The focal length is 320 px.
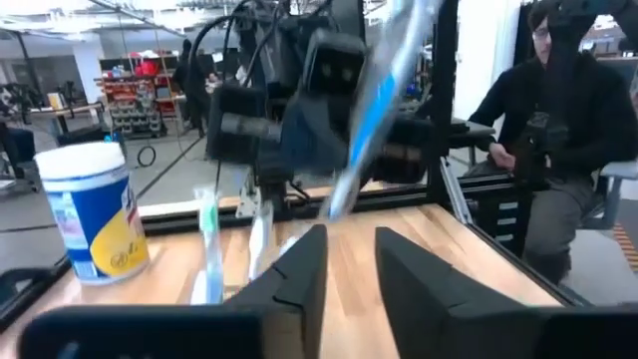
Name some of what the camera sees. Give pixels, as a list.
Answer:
- seated person (568,130)

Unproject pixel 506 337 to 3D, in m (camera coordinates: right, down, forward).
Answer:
(0.025, 0.021, 0.042)

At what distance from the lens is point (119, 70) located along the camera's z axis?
4.640m

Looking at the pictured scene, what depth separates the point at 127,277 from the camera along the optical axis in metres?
0.575

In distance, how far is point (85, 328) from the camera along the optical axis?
0.117 ft

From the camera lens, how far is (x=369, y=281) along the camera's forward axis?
56.8 centimetres

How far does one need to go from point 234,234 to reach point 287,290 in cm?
72.0

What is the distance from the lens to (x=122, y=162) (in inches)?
21.81

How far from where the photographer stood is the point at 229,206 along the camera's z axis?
82.0 centimetres

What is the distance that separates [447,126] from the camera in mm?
749

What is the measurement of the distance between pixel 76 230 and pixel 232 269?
0.263 metres

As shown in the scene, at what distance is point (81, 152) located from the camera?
1.721 feet

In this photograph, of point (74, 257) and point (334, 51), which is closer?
point (334, 51)

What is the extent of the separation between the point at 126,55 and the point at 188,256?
5.146 meters

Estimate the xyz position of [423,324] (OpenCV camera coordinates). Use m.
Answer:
(0.022, 0.030, 0.069)

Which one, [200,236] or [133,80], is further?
[133,80]

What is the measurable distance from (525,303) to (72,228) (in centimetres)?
73.2

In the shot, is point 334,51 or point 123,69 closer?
point 334,51
